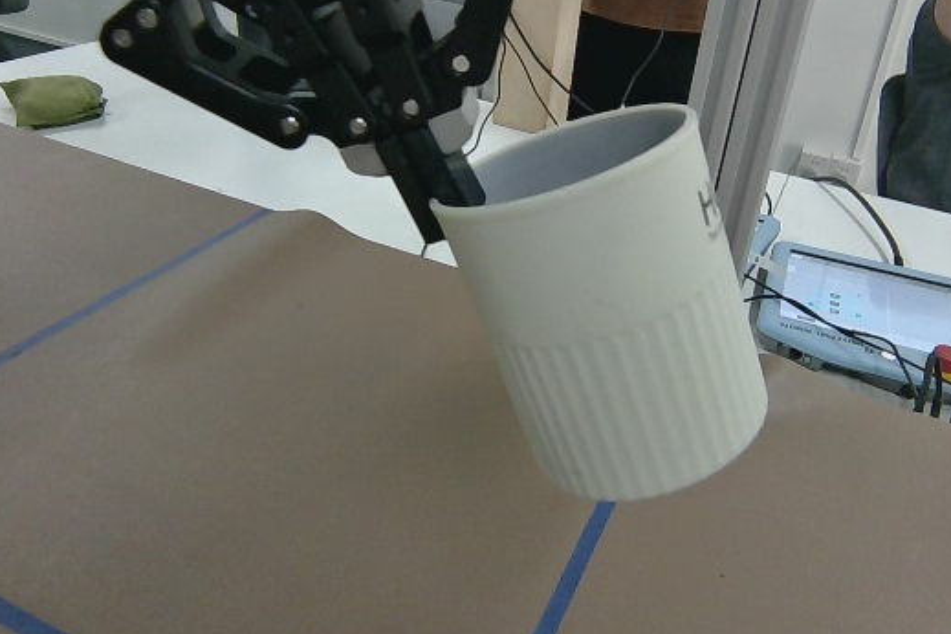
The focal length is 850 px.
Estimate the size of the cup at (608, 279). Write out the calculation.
Actual size ≈ 12.1 cm
Endpoints: (552, 131), (688, 485)
Size in pixels = √((688 - 552)² + (485 - 131)²) = 379 px
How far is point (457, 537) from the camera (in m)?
0.466
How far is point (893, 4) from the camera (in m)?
2.276
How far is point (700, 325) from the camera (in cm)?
22.8
